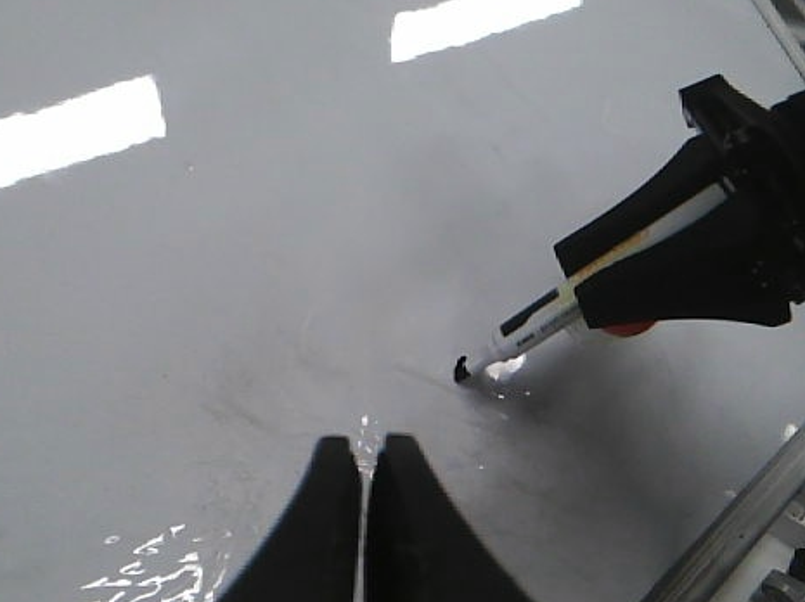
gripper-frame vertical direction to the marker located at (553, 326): Down.
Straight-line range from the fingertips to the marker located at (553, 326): 248 millimeters.
